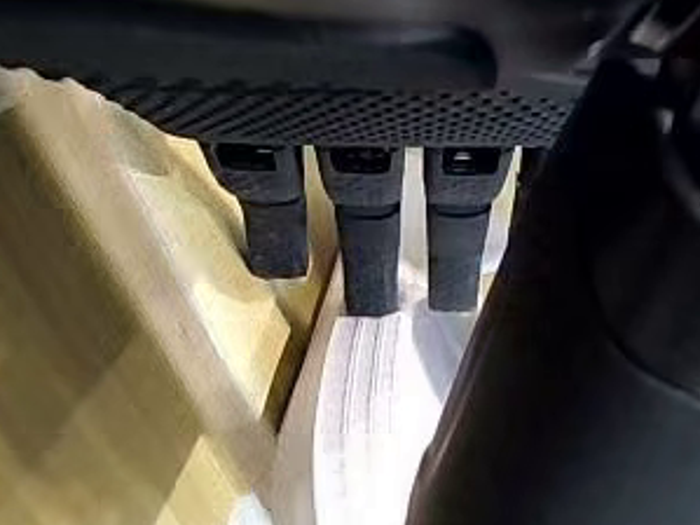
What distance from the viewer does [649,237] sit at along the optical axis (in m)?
0.051

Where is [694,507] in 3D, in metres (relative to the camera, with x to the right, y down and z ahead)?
(0.030, 0.021, 0.058)

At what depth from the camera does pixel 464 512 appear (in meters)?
0.071

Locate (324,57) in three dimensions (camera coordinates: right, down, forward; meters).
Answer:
(-0.002, -0.019, 0.066)

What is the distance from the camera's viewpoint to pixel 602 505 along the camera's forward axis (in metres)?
0.061

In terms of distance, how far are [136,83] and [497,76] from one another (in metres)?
0.039

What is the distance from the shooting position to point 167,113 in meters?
0.089

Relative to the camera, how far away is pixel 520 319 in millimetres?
62

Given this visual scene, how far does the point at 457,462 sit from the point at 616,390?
0.070 ft

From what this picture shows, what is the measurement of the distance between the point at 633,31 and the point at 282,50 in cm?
3.1

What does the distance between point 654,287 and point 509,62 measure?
0.025 metres

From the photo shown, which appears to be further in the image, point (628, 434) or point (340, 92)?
point (340, 92)

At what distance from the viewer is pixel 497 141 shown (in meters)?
0.084

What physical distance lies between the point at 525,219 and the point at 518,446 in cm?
2.1

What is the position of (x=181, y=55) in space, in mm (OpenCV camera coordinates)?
(-16, -20, 72)

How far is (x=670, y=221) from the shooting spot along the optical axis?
5.0cm

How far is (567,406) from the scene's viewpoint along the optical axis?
0.195 ft

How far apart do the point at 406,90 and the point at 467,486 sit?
4.1 cm

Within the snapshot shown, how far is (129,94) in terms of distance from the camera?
84 millimetres
